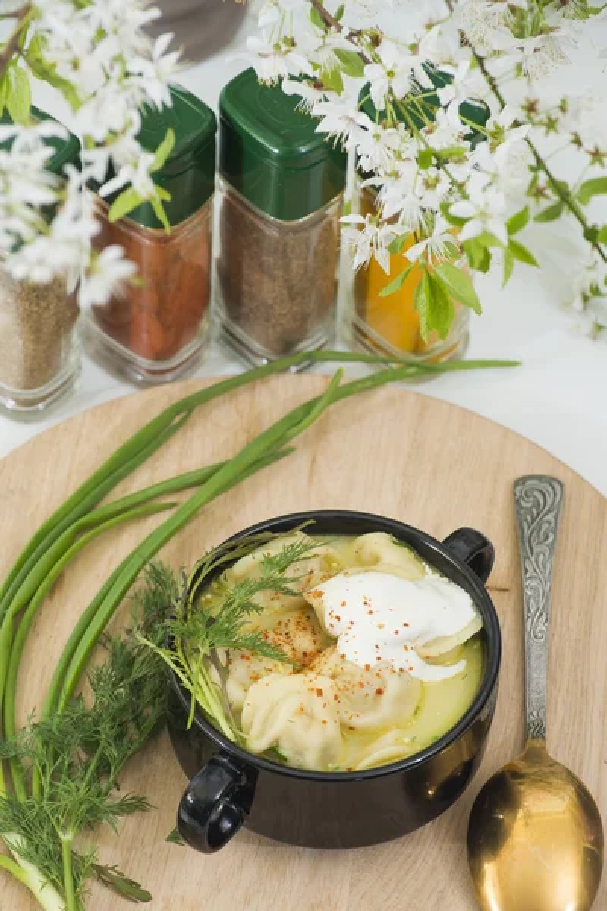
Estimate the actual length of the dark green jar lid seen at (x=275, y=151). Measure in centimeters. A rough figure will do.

Based on the photo, the length of the dark green jar lid seen at (x=275, y=151) is estimated at 6 cm.

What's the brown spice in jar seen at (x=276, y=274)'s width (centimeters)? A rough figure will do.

From the image, the width of the brown spice in jar seen at (x=276, y=274) is estimated at 5 cm.

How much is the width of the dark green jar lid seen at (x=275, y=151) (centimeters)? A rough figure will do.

For the dark green jar lid seen at (x=275, y=151), the width is 4 cm.

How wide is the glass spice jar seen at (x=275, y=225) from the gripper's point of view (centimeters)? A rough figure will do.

For the glass spice jar seen at (x=275, y=225), the width is 5 cm.

